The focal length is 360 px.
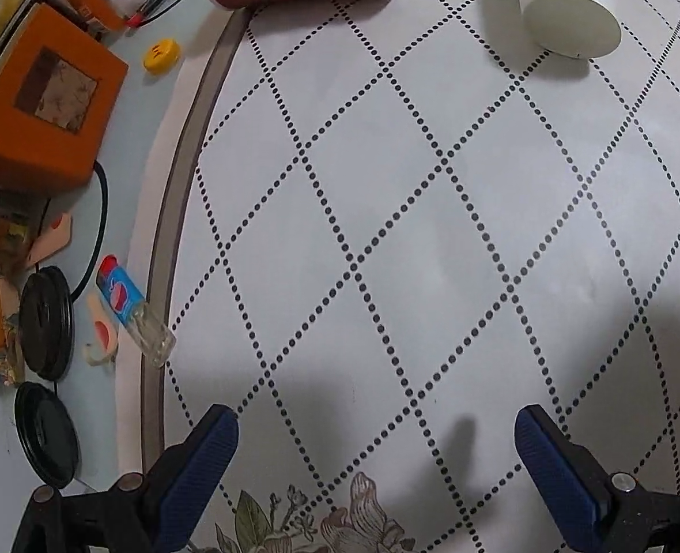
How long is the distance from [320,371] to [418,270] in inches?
2.39

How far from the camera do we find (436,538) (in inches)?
4.98

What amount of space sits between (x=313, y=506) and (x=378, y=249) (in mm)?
125

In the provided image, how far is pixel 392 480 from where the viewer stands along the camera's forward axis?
0.446 ft

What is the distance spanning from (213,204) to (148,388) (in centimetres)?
10.8

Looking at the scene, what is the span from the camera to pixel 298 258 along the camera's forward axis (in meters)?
0.16

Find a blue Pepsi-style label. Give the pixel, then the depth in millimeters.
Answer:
(119, 292), 177 millimeters

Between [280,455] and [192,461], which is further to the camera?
[280,455]

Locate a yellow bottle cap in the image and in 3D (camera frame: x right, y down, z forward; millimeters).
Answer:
(161, 54), at (-136, -166, 200)

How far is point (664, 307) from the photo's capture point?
113 mm

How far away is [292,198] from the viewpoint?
163 mm

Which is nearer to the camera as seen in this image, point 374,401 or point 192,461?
point 192,461

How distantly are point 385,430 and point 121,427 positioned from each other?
0.545 feet

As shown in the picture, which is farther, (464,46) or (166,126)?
(166,126)

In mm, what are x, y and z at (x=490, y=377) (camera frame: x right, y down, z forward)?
(62, 41, 132)

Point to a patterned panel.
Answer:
(34,99)

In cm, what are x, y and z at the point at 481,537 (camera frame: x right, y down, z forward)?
(6.3, 12.1, 12.1)

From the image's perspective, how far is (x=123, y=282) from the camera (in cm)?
17.8

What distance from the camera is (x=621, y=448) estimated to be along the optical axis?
110 millimetres

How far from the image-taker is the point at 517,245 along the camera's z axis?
136mm
